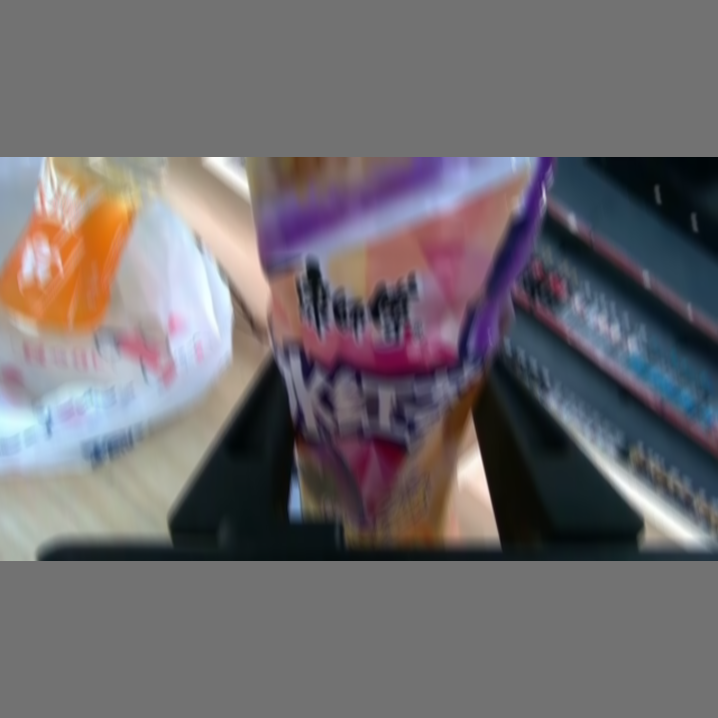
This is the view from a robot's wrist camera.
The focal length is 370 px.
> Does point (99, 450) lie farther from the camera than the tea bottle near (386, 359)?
Yes.
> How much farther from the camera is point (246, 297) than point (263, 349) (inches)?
About 3.8 in.
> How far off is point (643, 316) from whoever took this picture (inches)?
About 72.0 in.
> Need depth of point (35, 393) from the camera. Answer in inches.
About 10.3 in.
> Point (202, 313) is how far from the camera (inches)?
About 14.7 in.
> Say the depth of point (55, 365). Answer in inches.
About 11.5 in.
